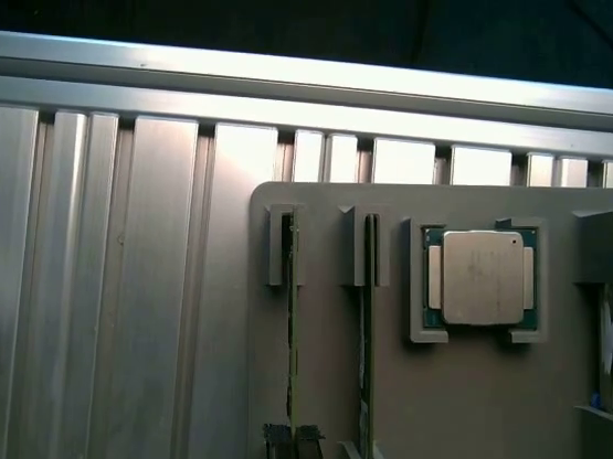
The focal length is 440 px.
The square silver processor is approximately 37 millimeters in width.
